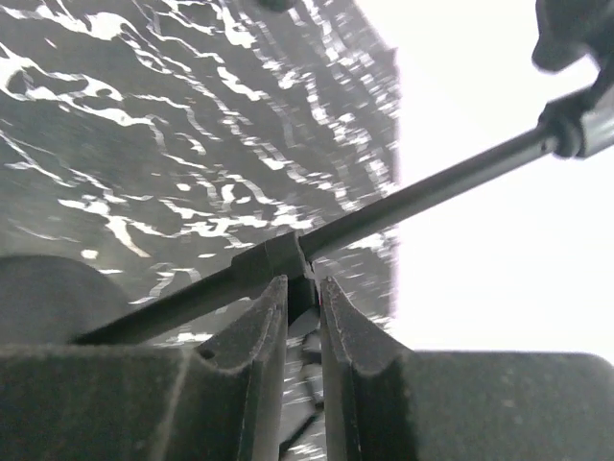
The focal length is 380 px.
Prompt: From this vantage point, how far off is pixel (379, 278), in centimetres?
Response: 59.9 centimetres

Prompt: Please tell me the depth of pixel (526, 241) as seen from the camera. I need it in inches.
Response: 22.0 inches

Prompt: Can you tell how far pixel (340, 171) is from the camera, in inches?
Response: 20.5 inches

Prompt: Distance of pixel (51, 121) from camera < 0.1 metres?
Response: no

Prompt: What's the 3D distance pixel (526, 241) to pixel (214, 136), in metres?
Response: 0.479 metres

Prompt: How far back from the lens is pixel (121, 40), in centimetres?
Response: 26.7 centimetres

